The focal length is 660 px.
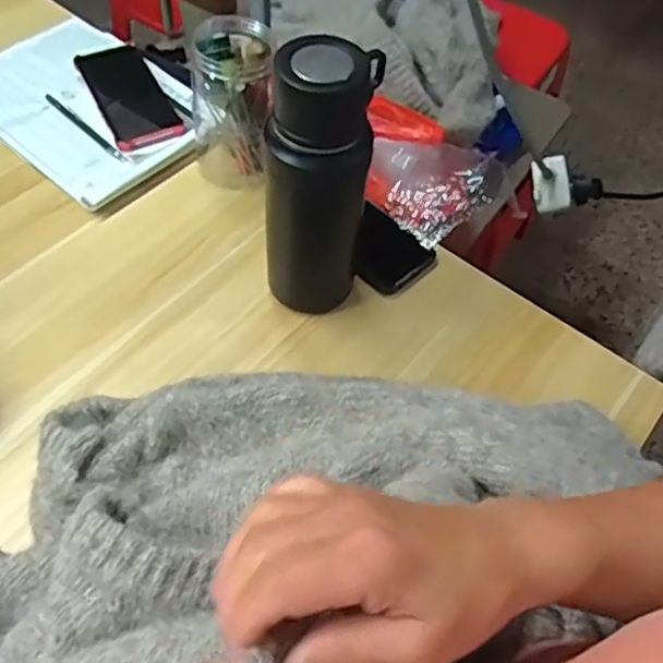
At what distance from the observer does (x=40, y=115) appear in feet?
2.45

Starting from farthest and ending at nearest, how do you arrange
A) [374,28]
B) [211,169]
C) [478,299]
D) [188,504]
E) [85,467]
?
[374,28] > [211,169] > [478,299] > [85,467] > [188,504]

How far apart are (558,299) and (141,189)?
109.6 cm

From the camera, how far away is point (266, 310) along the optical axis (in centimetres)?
63.6

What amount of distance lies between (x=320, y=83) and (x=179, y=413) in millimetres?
258

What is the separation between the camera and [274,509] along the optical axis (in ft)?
0.89

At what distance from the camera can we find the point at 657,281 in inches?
60.87

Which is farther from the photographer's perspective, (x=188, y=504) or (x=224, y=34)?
(x=224, y=34)

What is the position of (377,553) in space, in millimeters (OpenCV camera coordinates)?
(16, 79, 234)

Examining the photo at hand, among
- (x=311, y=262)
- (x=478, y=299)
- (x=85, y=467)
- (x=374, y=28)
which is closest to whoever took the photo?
(x=85, y=467)

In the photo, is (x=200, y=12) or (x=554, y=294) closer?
(x=200, y=12)

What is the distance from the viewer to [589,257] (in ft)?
5.18

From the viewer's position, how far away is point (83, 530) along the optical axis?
13.68 inches

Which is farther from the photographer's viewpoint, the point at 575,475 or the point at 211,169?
the point at 211,169

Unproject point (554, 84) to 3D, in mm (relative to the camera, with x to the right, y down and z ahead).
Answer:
(404, -447, 1190)

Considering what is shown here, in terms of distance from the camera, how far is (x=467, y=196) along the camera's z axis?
677mm

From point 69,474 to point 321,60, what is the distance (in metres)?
0.33

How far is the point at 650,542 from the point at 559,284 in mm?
1315

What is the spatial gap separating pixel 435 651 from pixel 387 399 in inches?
11.03

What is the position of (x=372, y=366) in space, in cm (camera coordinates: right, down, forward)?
(3.8, 3.3, 60.4)

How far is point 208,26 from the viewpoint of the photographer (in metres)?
0.64

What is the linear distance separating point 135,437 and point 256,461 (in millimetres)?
93

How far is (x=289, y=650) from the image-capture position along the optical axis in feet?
0.82
